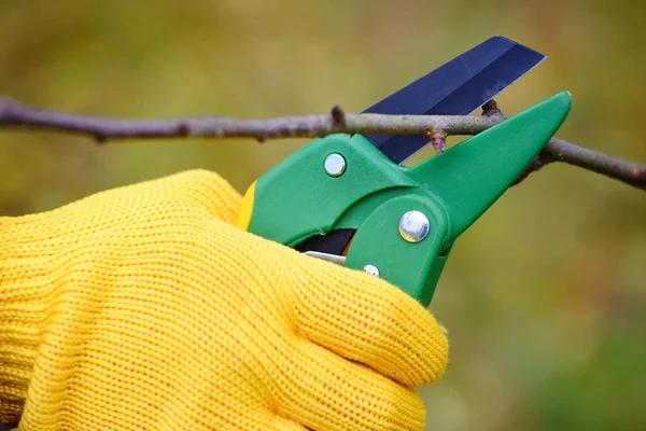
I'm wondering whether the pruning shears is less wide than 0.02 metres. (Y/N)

N

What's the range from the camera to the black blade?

Its depth is about 0.355 metres.

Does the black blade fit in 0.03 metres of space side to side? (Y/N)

Y

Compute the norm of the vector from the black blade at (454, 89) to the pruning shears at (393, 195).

Straight line: 0.044 metres.

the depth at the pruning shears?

The pruning shears sits about 0.354 metres away.

